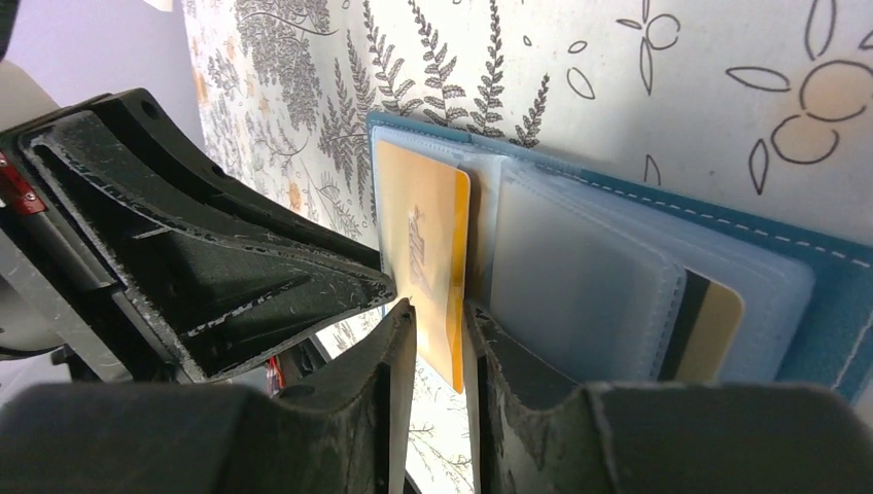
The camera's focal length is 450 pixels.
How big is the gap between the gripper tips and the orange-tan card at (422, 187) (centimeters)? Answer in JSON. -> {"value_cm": 4.0}
